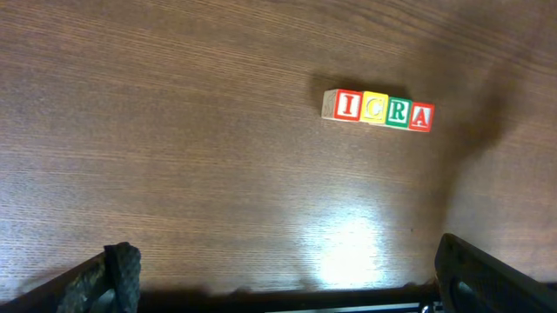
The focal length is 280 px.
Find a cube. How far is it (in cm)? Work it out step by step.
Position in the image: (376, 100)
Edges: (371, 123), (376, 93)
Size in the image = √((376 - 371)² + (123 - 93)²) = 30 px
Physical size ≈ 3.2 cm
Distance from the camera = focal length · physical size / size in the image = 280 · 3.2 / 30 = 29.9 cm
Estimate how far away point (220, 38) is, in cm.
27.0
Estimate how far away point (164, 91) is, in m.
0.263
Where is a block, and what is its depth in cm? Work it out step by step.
Position in the image: (422, 109)
Edges: (419, 130), (423, 104)
Size in the image = √((423 - 419)² + (130 - 104)²) = 26 px
Physical size ≈ 2.9 cm
Distance from the camera = focal length · physical size / size in the image = 280 · 2.9 / 26 = 31.2 cm
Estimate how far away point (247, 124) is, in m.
0.289
